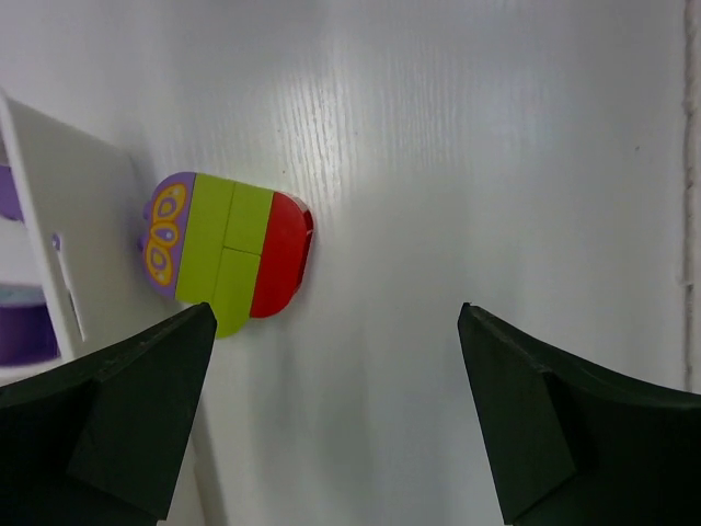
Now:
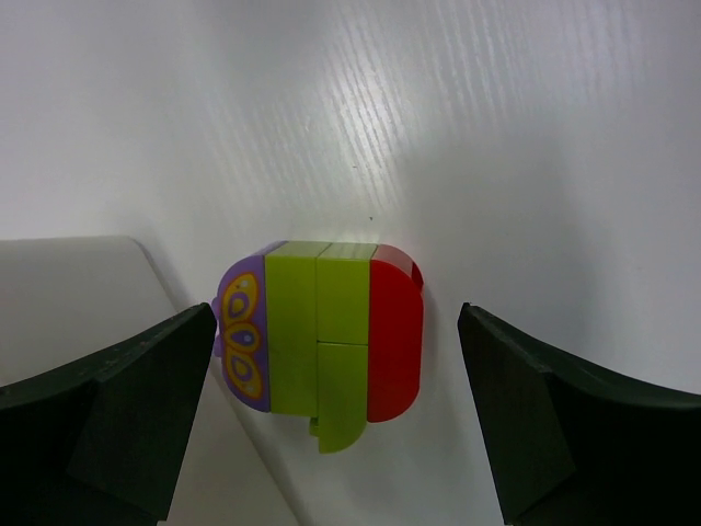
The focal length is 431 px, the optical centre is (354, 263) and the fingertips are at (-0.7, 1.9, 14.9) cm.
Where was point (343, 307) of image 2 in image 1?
[247, 224]
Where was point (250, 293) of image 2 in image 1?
[179, 200]
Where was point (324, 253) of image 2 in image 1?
[242, 181]
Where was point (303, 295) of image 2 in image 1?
[219, 209]
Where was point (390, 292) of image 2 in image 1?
[285, 220]
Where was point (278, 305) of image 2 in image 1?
[199, 213]
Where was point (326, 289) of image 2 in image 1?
[238, 208]
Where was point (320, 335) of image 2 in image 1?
[226, 242]
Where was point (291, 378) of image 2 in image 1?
[197, 273]
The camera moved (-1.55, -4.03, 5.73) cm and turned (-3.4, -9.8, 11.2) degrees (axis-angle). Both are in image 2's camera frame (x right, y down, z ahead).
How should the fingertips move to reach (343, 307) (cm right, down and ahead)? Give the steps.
Match in image 1: (247, 224)
Lens distortion: small
With the camera's turn undone = (247, 224) rotated by (3.4, 9.8, -11.2) degrees = (314, 214)
Parallax in y = 214 - 307 = -93 px
Pixels from centre = 214 - 263 = -49 px
Depth = (focal length * move down - pixels from centre * move ahead) / parallax = (431 * (-4.03) - (-49) * 5.73) / (-93) = (-1736.93 - (-280.77)) / (-93) = -1456.16 / (-93) = 15.7 cm
Right of the camera = (x - centre x) * depth / focal length = (343 - 354) * 15.7 / 431 = -0.4 cm
Down from the camera = (y - centre y) * depth / focal length = (307 - 263) * 15.7 / 431 = 1.6 cm
Offset = (right, down, depth) - fingertips = (-0.4, 1.6, 15.7) - (-0.7, 1.9, 14.9) = (0.3, -0.3, 0.8) cm
Would the fingertips close on that exact spot? maybe
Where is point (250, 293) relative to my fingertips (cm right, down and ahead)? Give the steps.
Match in image 1: (179, 200)
Lens distortion: small
With the camera's turn undone = (179, 200) rotated by (3.4, 9.8, -11.2) degrees = (248, 205)
Parallax in y = 205 - 293 = -88 px
Pixels from centre = 205 - 263 = -58 px
Depth = (focal length * move down - pixels from centre * move ahead) / parallax = (431 * (-4.03) - (-58) * 5.73) / (-88) = (-1736.93 - (-332.34)) / (-88) = -1404.59 / (-88) = 16.0 cm
Right of the camera = (x - centre x) * depth / focal length = (250 - 354) * 16.0 / 431 = -3.9 cm
Down from the camera = (y - centre y) * depth / focal length = (293 - 263) * 16.0 / 431 = 1.1 cm
Offset = (right, down, depth) - fingertips = (-3.9, 1.1, 16.0) - (-0.7, 1.9, 14.9) = (-3.2, -0.8, 1.1) cm
Would the fingertips close on that exact spot? maybe
